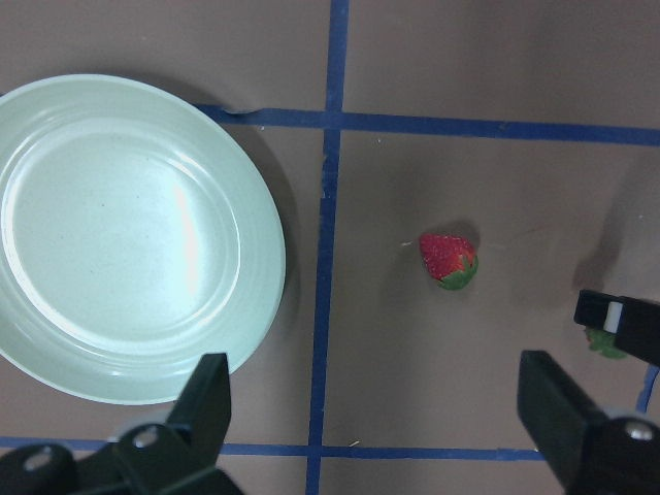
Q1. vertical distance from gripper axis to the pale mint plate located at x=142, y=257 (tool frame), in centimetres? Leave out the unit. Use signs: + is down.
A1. -0.3

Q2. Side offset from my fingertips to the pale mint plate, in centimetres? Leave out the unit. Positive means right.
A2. -13.4

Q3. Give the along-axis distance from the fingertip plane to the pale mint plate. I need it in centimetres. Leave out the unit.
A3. 13.6

